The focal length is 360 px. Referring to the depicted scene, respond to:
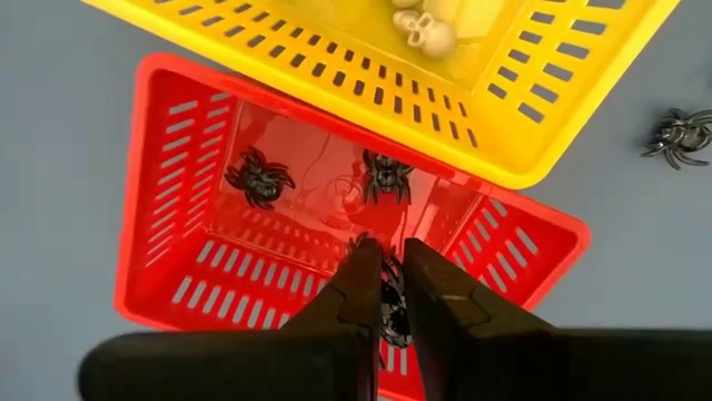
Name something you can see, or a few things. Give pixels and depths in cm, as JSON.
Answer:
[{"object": "black spider", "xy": [391, 302], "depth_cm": 10.3}, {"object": "red basket", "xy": [167, 191], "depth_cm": 14.1}, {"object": "yellow basket", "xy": [534, 134], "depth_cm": 11.5}, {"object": "loose spider", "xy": [680, 134], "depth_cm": 15.8}]

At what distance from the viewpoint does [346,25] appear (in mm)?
144

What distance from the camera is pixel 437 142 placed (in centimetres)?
11.0

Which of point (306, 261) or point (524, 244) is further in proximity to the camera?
point (306, 261)

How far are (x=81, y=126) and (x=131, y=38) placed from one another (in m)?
0.053

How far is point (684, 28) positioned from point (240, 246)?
0.716 ft

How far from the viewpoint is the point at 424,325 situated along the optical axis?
0.082 m

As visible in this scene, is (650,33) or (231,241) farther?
(231,241)

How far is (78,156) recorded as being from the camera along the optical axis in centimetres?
18.1

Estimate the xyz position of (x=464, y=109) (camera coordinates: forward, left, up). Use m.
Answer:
(0.146, -0.044, 0.037)

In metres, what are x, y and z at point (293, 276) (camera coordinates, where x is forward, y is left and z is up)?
(0.195, 0.033, -0.041)

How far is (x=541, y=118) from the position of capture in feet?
0.375

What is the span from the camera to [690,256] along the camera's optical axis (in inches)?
7.42

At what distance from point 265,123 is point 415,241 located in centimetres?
9.7

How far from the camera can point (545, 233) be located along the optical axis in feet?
0.445

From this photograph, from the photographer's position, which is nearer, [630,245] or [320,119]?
[320,119]

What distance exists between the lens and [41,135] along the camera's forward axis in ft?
0.581

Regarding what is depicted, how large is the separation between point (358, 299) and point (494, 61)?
0.121 metres
